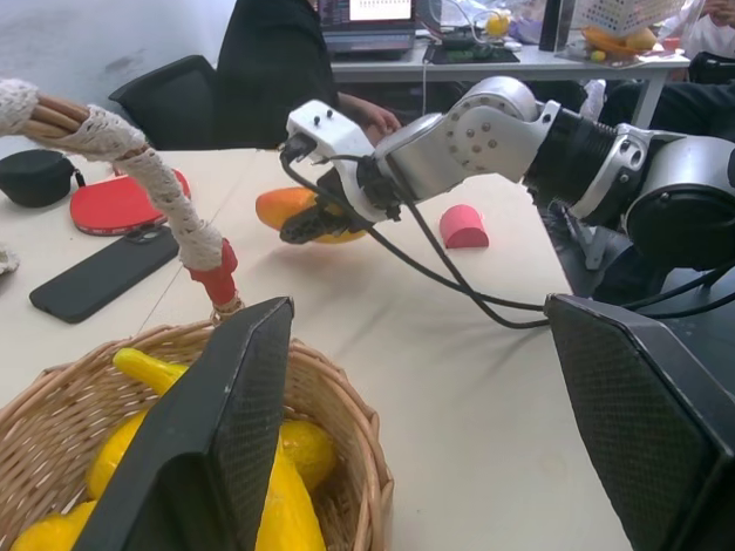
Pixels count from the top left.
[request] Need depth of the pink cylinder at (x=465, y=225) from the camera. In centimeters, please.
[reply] 48.8 centimeters from the camera.
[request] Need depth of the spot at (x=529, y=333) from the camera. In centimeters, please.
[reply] 39.5 centimeters from the camera.
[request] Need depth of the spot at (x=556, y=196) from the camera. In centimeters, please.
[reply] 32.9 centimeters from the camera.
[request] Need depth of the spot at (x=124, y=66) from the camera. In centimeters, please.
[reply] 90.3 centimeters from the camera.
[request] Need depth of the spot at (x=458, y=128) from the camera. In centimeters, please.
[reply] 32.5 centimeters from the camera.
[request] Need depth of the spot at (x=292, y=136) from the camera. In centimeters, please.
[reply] 38.8 centimeters from the camera.
